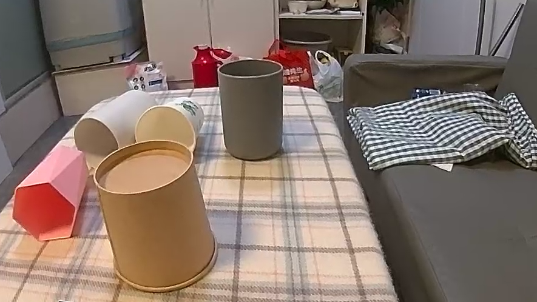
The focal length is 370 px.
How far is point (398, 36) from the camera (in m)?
1.958
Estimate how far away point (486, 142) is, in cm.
74.6
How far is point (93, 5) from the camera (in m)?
1.627
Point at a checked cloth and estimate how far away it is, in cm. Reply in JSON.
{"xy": [445, 129], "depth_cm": 82.6}
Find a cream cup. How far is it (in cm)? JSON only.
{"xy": [168, 126], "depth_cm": 40.9}
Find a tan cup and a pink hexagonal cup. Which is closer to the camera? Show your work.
Tan cup: pixel (156, 214), depth ≈ 24.3 cm
Pink hexagonal cup: pixel (50, 202), depth ≈ 30.6 cm
Compare the depths: 24.3 < 30.6
Closer: tan cup
